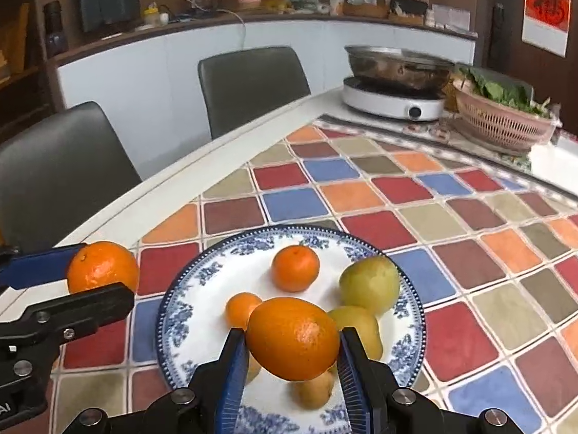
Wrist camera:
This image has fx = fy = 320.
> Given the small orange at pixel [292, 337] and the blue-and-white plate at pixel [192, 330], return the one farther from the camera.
the blue-and-white plate
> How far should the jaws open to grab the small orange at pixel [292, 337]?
around 3.3 cm
